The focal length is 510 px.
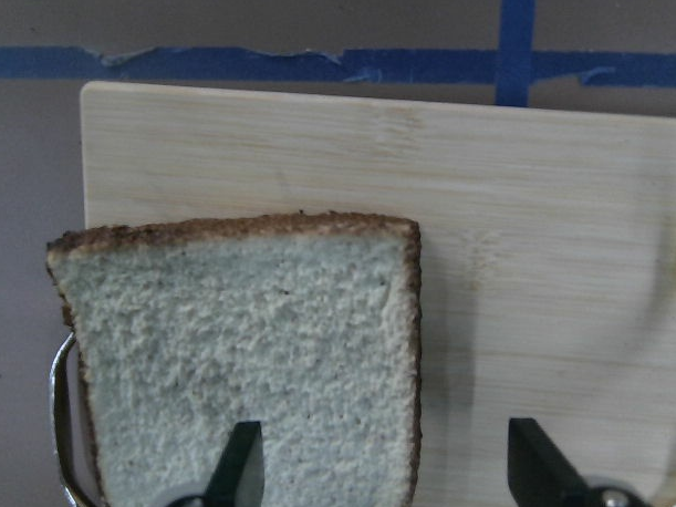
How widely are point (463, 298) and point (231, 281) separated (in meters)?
0.070

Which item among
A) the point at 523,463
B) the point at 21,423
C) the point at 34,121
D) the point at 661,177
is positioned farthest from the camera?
the point at 21,423

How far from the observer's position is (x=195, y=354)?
15.3 cm

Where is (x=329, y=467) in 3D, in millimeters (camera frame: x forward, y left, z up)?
(157, 3, -66)

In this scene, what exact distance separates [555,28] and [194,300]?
12.9 cm

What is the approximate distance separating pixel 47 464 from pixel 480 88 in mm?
208

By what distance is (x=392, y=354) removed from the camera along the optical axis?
0.147 m

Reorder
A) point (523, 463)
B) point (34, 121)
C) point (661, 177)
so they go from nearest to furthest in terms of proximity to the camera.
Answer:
point (523, 463) < point (661, 177) < point (34, 121)

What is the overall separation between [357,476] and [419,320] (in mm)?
53

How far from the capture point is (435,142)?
5.87 inches

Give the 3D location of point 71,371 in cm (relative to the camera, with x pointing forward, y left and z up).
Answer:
(19.0, 9.8, -4.3)

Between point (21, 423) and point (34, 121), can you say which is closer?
point (34, 121)

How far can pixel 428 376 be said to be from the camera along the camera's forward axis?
0.536ft

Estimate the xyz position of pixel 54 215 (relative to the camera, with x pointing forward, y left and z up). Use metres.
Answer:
(0.174, 0.095, 0.013)

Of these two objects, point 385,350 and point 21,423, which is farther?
point 21,423

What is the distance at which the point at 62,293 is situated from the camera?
0.483 feet

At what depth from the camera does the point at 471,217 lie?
0.152 metres

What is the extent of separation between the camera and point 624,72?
145mm

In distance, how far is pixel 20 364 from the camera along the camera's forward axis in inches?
7.48

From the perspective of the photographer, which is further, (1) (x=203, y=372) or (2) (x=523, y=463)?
(1) (x=203, y=372)

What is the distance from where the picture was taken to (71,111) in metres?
0.165

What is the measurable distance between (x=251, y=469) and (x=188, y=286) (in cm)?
5.4

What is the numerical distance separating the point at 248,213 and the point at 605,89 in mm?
111
